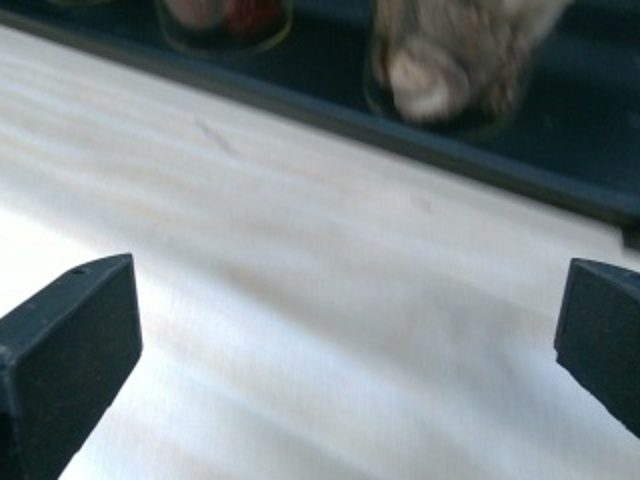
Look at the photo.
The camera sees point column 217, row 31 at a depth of 19.3 cm.
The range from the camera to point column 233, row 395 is 13.0 cm.
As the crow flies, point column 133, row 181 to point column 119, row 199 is 1.0 cm.
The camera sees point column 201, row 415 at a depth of 12.7 cm.
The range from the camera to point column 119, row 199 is 16.9 cm.
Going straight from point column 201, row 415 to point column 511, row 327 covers 10.0 cm.
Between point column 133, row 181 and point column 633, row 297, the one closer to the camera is point column 633, row 297.
